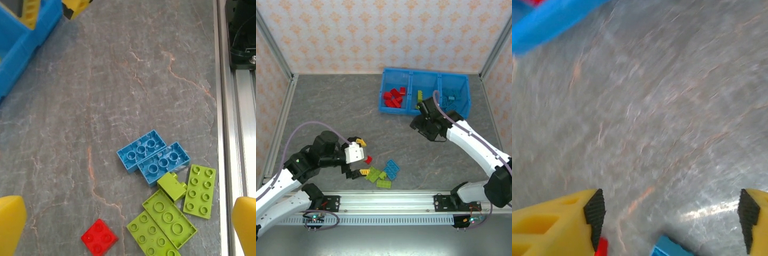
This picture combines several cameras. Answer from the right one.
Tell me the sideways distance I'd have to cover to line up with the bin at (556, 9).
10.5 centimetres left

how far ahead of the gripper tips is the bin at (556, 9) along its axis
16.2 centimetres

